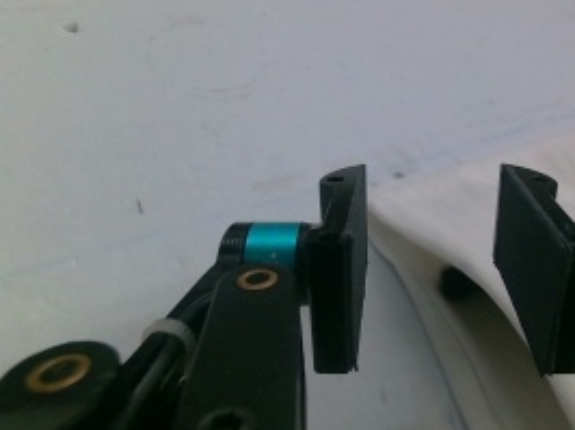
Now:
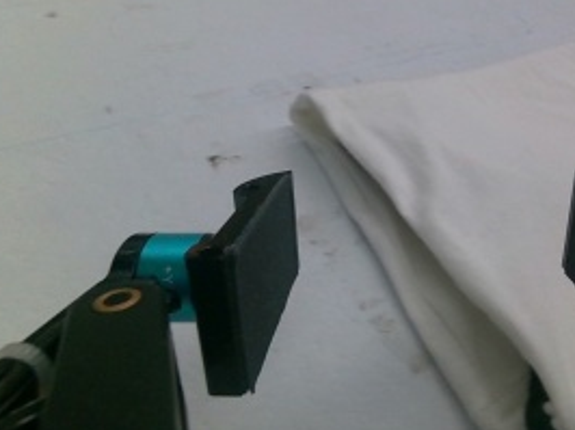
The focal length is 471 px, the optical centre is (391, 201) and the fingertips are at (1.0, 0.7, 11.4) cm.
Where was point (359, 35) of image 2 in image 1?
[457, 86]
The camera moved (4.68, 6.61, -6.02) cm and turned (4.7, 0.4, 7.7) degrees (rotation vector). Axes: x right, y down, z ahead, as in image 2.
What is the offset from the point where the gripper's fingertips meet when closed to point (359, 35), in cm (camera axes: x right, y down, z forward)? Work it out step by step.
Same point in image 1: (457, 86)
Lens distortion: small
Corrected for the turn = (457, 86) rotated by (-4.7, -0.4, -7.7) degrees = (439, 119)
Parallax in y = 119 − 35 = 84 px
Pixels from centre = 119 − 201 = -82 px
Depth = (focal length × move down − pixels from centre × move ahead) / parallax = (471 × 6.61 − (-82) × (-6.02)) / 84 = (3113.31 − 493.64) / 84 = 2619.67 / 84 = 31.2 cm
Right of the camera = (x − centre x) × depth / focal length = (359 − 391) × 31.2 / 471 = -2.1 cm
Down from the camera = (y − centre y) × depth / focal length = (35 − 201) × 31.2 / 471 = -11.0 cm
From the fingertips = (right, down, depth) − fingertips = (-2.1, -11.0, 31.2) − (1.0, 0.7, 11.4) = (-3.1, -11.7, 19.8) cm
Would closing now pinch that exact spot? no
